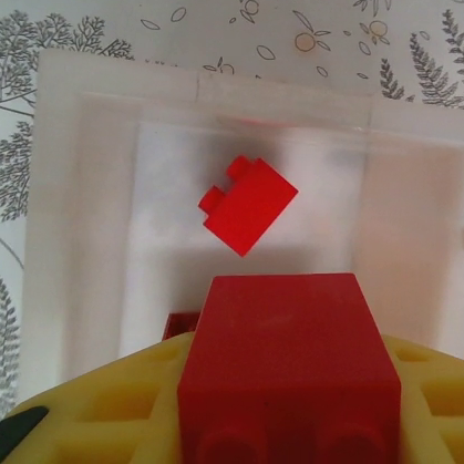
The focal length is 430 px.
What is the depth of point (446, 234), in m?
0.123
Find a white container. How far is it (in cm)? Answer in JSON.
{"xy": [55, 265], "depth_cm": 10.5}
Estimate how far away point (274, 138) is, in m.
0.187
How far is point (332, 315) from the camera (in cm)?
8.4
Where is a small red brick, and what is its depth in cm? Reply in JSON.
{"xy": [248, 204], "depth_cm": 15.3}
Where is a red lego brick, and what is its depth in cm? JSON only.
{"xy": [289, 358], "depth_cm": 7.1}
